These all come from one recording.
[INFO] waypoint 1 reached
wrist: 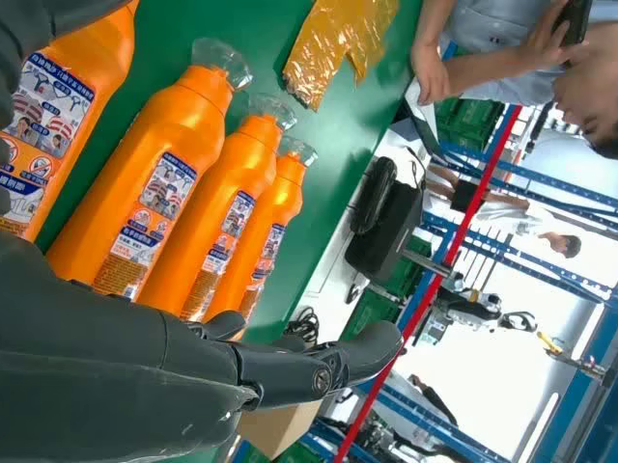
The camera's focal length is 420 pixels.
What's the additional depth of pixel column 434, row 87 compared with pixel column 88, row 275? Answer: 0.593 m
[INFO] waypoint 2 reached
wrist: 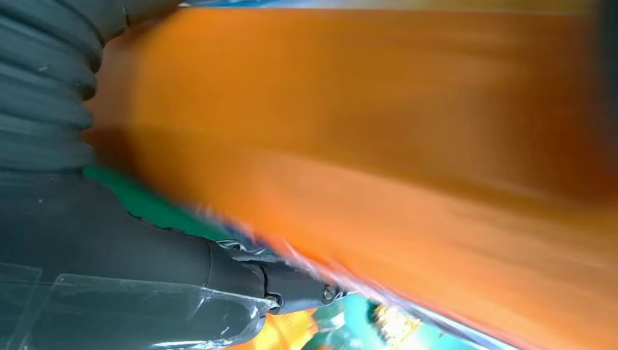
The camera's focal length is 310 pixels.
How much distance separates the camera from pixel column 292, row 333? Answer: 0.232 m
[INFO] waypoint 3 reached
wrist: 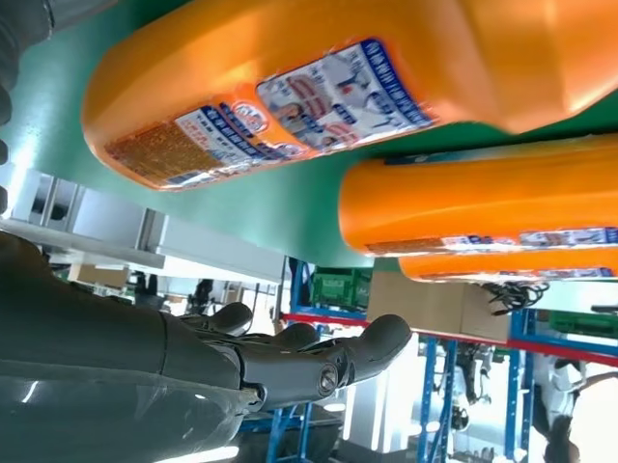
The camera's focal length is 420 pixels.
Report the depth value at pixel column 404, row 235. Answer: 0.289 m
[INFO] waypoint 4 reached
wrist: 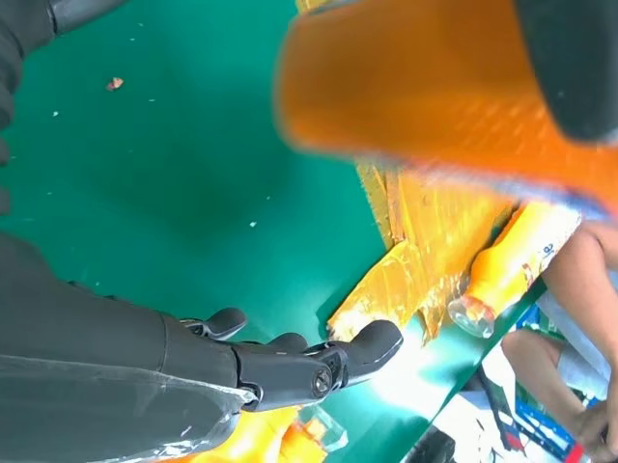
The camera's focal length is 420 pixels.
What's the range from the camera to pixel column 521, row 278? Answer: 0.524 m
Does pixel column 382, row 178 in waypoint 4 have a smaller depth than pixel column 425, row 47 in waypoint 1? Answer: yes
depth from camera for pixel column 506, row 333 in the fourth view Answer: 0.777 m
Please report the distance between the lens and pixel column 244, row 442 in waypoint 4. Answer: 0.297 m
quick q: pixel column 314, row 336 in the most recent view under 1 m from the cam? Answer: yes
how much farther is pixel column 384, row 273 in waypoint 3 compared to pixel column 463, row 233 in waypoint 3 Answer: 0.575 m
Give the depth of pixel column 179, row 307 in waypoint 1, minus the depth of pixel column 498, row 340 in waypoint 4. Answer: -0.340 m
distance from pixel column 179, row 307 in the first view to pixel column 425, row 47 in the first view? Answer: 0.737 m
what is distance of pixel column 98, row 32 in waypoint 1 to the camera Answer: 0.249 m
